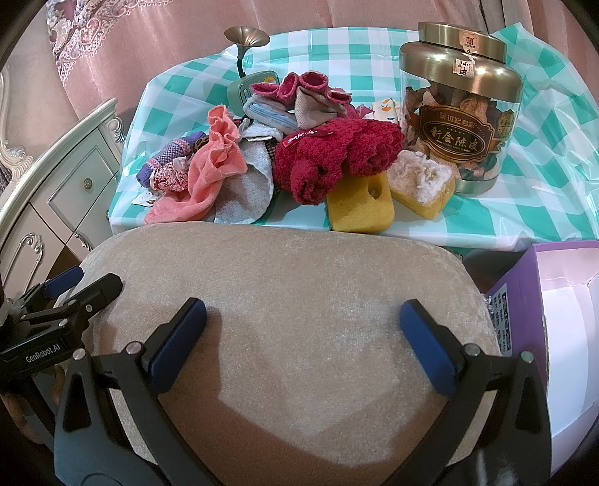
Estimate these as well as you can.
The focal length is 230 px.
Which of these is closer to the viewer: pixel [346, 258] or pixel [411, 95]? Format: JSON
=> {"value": "pixel [346, 258]"}
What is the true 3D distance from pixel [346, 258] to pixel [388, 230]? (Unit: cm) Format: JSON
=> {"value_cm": 6.8}
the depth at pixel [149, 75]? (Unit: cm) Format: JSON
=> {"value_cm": 49.8}
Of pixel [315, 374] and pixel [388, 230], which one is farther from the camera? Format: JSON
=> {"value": "pixel [388, 230]"}
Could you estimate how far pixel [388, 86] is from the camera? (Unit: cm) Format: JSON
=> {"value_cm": 45.2}
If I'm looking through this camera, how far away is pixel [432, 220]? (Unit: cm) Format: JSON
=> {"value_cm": 18.3}
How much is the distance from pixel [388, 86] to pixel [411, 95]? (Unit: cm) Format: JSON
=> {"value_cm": 37.2}
